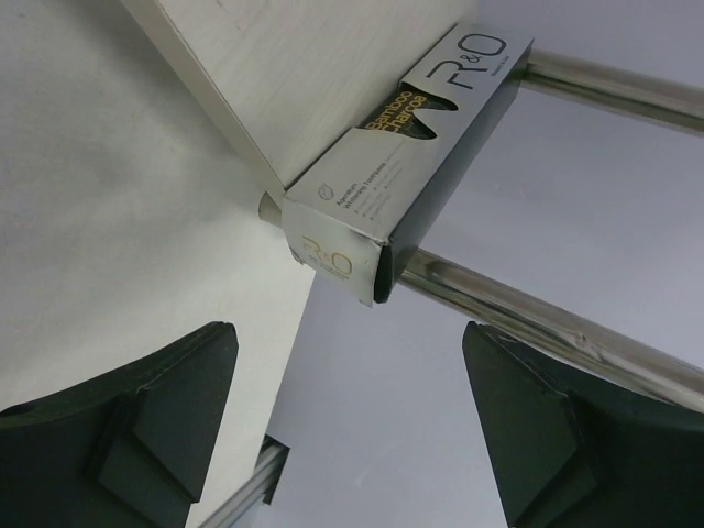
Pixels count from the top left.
how much do we shift the wrist sideways to center the fingers on the dark grey carton at (408, 166)
No need to be exact. Don't use digits. Answer: right by one inch
How far is the shelf board at (297, 66) in front of your fingers, counting only the gripper's forward direction? No need to be exact. Don't use digits. Answer: three inches
If the end effector travels 4 inches straight along where it's pointed, does it stop short of the dark grey carton at (408, 166)? Answer: nope
Can you confirm the jaws are lined up with the shelf board at (297, 66) to within 1.5 inches? Answer: nope
